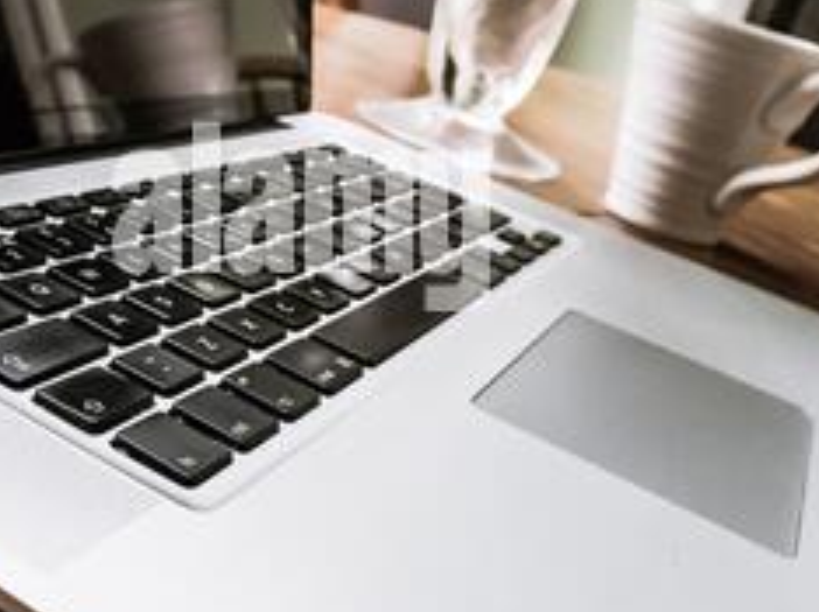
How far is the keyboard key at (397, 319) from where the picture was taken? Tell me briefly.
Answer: The distance from the camera to the keyboard key at (397, 319) is 0.385 metres.
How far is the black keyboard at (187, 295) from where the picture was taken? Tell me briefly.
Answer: The distance from the camera to the black keyboard at (187, 295) is 0.352 metres.
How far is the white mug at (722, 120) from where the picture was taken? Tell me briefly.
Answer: The distance from the camera to the white mug at (722, 120) is 0.606 metres.
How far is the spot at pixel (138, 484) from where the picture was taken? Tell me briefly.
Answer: The distance from the camera to the spot at pixel (138, 484) is 0.269 metres.
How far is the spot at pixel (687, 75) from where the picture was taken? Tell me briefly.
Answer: The distance from the camera to the spot at pixel (687, 75) is 0.604 metres.
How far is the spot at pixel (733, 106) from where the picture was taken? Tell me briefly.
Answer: The distance from the camera to the spot at pixel (733, 106) is 0.601 metres.
